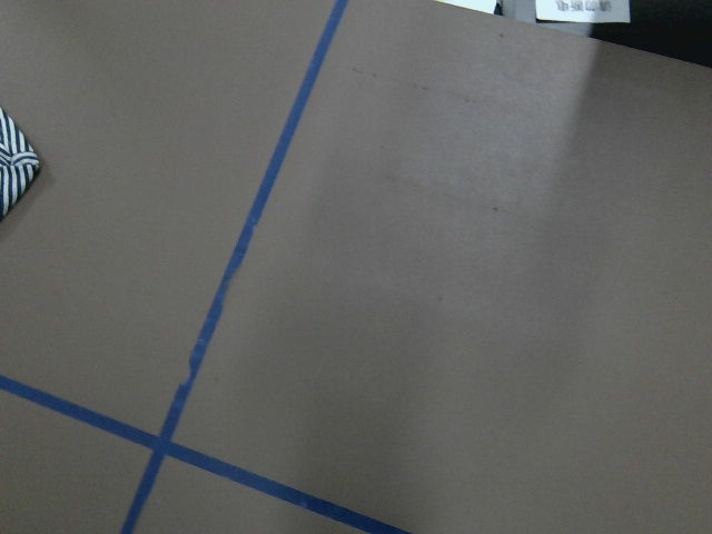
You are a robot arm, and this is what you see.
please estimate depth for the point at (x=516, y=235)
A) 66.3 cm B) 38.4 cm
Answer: B
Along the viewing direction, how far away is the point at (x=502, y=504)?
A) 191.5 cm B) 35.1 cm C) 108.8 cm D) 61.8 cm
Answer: B
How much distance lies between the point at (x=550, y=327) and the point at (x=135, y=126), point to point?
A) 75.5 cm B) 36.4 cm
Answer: B
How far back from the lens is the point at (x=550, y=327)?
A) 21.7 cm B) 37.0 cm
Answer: B
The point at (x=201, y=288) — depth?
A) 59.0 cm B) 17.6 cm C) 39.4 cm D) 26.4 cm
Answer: C
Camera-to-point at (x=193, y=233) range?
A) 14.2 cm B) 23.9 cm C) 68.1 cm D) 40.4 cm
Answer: D
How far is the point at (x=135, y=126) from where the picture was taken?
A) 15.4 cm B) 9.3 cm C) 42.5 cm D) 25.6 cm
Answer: C
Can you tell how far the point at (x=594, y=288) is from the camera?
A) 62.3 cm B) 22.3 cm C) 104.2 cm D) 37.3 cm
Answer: D
